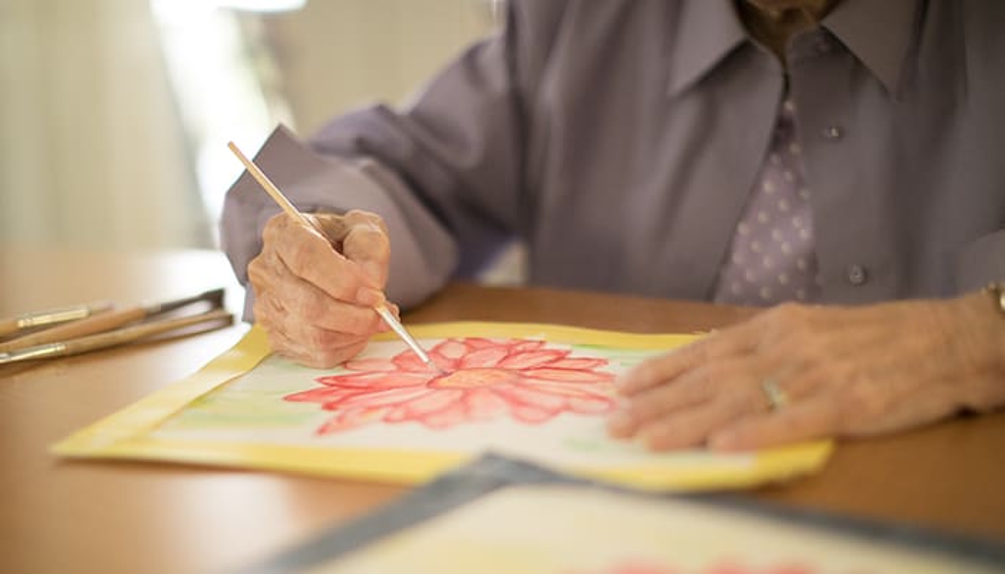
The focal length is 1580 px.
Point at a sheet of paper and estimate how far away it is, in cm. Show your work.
Location: (422, 409)
Edges: (61, 444), (824, 444)
Span in the image = 824 - 61 = 763 px
Physical span: about 41.8 cm
Depth = focal length * physical span / span in the image = 1580 * 41.8 / 763 = 86.6 cm
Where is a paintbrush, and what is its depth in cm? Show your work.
Location: (310, 226)
Edges: (230, 142), (437, 369)
Span in the image = sqrt((437 - 230)^2 + (369 - 142)^2) = 307 px
Physical span: about 19.0 cm
Depth = focal length * physical span / span in the image = 1580 * 19.0 / 307 = 97.8 cm
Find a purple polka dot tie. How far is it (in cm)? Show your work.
Location: (774, 231)
Edges: (761, 304), (794, 105)
Span in the image = sqrt((794 - 761)^2 + (304 - 105)^2) = 202 px
Physical span: about 15.5 cm
Depth = focal length * physical span / span in the image = 1580 * 15.5 / 202 = 121.2 cm
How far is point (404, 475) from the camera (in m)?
0.78
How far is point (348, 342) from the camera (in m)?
0.98
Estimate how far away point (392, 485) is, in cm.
77.4
